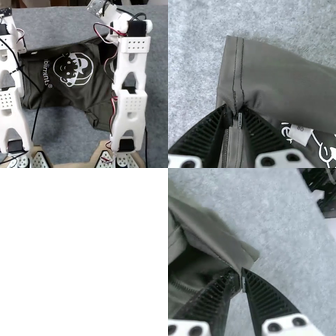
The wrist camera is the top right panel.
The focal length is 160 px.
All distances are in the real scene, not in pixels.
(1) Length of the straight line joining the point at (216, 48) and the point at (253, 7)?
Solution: 0.060 meters
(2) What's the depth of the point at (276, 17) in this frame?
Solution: 0.177 meters
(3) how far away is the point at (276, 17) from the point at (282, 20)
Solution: 0.008 meters
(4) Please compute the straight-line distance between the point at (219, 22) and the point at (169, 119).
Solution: 0.130 meters
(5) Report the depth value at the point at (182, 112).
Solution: 0.190 meters
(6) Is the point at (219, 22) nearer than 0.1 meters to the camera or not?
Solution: no
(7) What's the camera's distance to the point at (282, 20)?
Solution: 0.178 meters
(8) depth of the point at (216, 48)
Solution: 0.178 meters
